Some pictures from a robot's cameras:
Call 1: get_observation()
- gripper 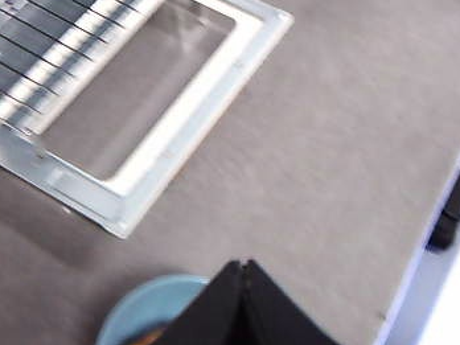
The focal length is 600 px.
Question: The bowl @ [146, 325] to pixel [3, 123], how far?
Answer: roughly 22.7 cm

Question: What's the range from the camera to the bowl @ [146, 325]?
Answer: roughly 48.8 cm

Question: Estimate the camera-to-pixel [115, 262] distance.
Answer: roughly 53.8 cm

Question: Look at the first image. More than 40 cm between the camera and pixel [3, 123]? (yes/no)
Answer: yes

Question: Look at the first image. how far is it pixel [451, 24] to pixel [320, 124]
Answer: roughly 20.4 cm

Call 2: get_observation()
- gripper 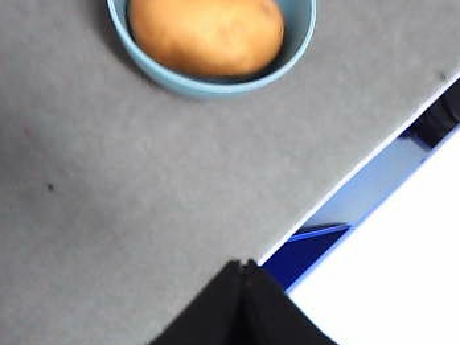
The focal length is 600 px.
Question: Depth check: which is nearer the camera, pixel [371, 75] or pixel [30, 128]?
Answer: pixel [30, 128]

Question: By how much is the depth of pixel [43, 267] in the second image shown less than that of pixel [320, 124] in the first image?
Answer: 27.2 cm

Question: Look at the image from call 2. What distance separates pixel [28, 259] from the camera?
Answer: roughly 33.3 cm

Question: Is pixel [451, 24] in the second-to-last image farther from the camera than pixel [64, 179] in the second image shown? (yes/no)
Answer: yes

